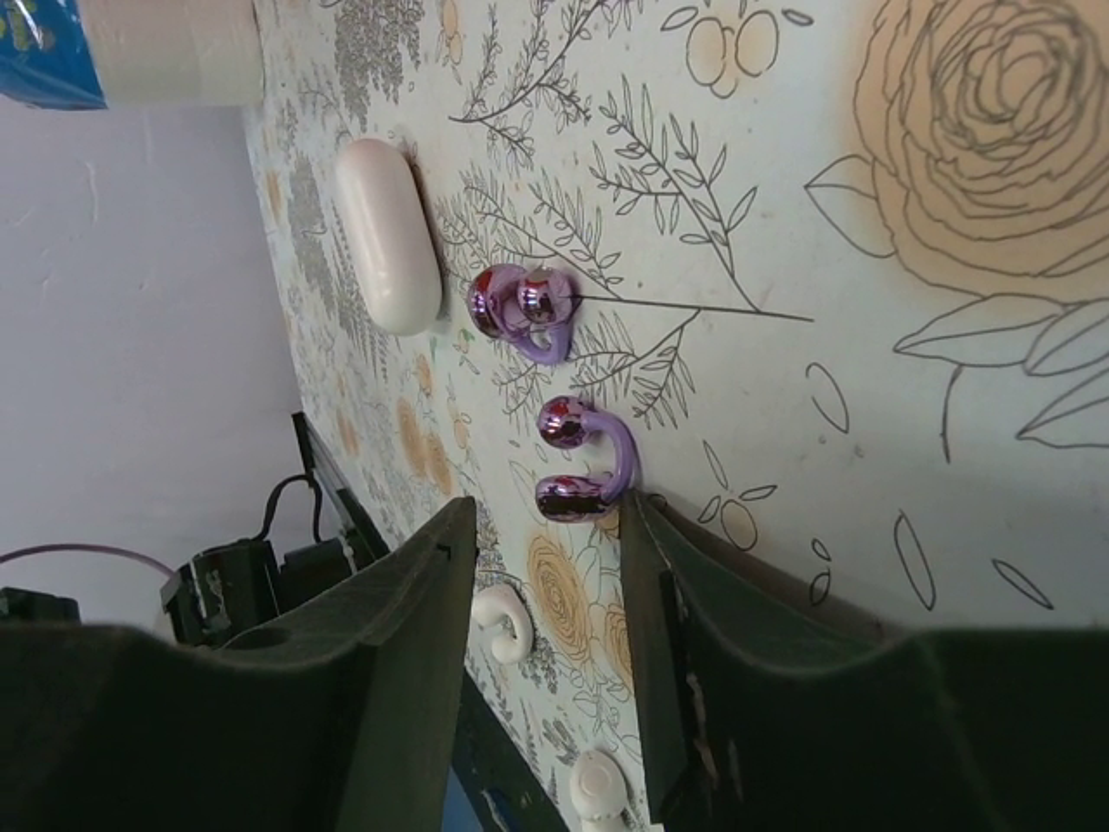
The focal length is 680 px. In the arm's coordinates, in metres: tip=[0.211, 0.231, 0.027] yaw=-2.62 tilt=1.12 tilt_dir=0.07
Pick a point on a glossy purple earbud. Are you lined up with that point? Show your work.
Glossy purple earbud: at (513, 302)
Spot straight below the gripper: (565, 506)
Gap right in the picture ≈ -0.033 m
Gap up in the picture ≈ 0.037 m
Picture right, in the arm's axes = (cos(yaw), sin(yaw)) = (cos(-2.62), sin(-2.62)) = (-0.867, -0.498)
Picture up, in the arm's axes = (-sin(yaw), cos(yaw)) = (0.498, -0.867)
Move = gap right * picture right + gap up * picture up = -0.033 * (-0.867, -0.498) + 0.037 * (0.498, -0.867) = (0.047, -0.016) m
Goal = tip + move = (0.211, 0.231) + (0.047, -0.016) = (0.258, 0.215) m
Length of the move = sqrt(0.047^2 + (-0.016)^2) = 0.050 m
Lined up (within 0.02 m)? 0.050 >= 0.02, so no
